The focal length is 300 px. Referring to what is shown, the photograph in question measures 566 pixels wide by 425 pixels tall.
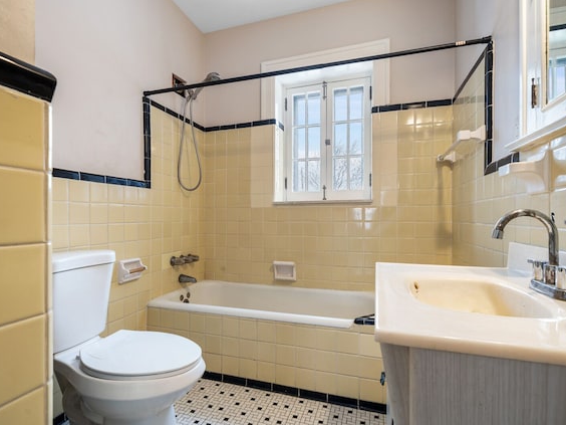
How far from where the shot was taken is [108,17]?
178cm

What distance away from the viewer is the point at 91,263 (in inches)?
52.0

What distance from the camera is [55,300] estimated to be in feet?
3.85

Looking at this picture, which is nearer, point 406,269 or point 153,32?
point 406,269

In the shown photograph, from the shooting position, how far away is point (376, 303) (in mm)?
648

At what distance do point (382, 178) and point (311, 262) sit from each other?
34.2 inches

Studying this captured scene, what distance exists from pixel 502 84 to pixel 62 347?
88.5 inches

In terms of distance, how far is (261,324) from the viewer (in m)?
1.74

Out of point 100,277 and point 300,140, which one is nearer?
point 100,277

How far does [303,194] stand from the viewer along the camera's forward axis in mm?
2580

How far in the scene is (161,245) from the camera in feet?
7.10

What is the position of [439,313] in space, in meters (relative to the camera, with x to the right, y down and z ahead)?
(0.30, 0.19, 0.57)

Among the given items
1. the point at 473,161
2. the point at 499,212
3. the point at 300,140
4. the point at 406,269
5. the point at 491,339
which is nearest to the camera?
the point at 491,339

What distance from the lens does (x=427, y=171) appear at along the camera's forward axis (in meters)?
2.21

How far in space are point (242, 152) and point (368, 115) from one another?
110 cm

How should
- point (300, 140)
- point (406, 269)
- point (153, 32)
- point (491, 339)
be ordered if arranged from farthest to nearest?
point (300, 140)
point (153, 32)
point (406, 269)
point (491, 339)

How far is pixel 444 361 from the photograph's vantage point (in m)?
0.48

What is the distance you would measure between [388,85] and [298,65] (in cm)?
75

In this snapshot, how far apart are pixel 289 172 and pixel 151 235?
1.25 m

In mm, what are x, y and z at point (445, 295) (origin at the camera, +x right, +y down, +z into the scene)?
(517, 267, 959)

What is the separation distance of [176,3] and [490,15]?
2.15 meters

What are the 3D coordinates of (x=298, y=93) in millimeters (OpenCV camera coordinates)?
(136, -1051, 2633)

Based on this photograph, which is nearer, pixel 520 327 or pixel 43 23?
pixel 520 327
